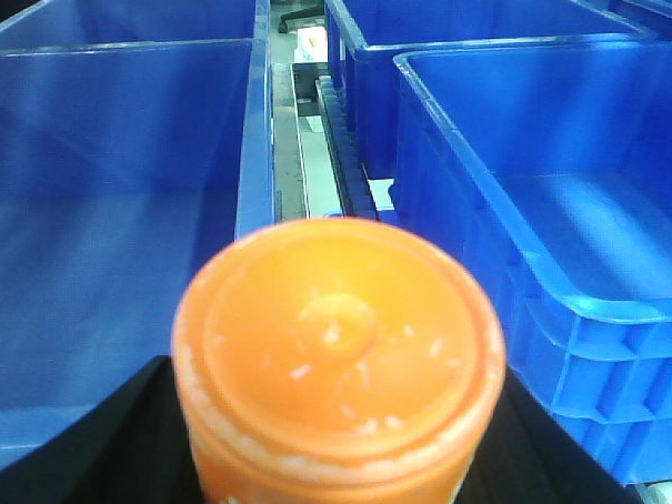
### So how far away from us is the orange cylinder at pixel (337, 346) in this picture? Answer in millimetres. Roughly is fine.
Roughly 81 mm

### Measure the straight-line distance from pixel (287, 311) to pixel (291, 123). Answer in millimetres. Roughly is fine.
Roughly 668 mm

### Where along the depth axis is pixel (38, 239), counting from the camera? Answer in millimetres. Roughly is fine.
Roughly 550 mm

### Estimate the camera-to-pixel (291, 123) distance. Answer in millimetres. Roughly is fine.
Roughly 725 mm

